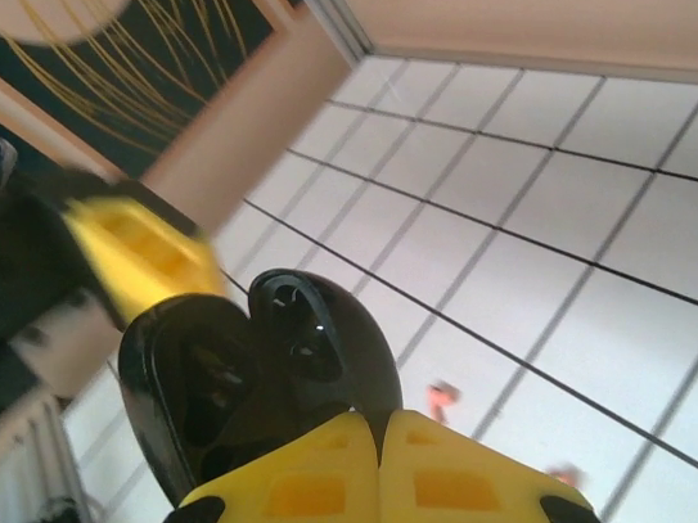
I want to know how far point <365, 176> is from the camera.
Estimated at 25.0 in.
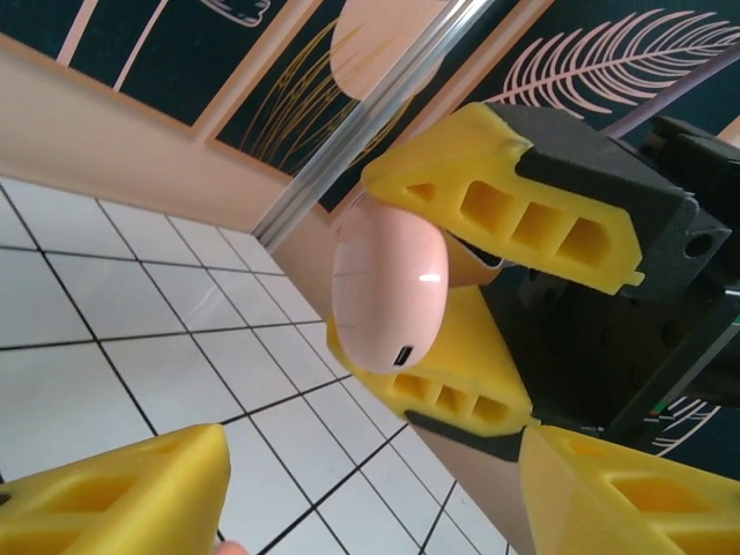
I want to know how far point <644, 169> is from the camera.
Estimated at 3.9 in.
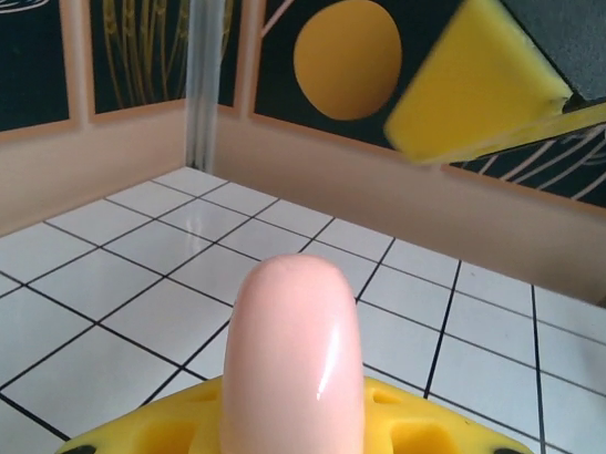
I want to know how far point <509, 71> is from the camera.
Estimated at 3.8 in.
